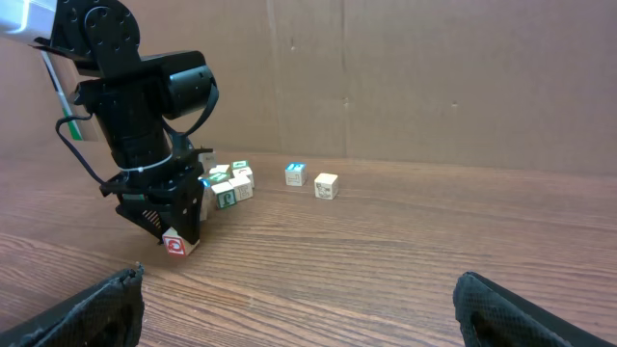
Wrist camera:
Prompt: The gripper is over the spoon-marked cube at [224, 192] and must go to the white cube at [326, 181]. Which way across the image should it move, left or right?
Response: Right

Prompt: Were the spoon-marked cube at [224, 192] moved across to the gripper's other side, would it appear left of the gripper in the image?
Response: No

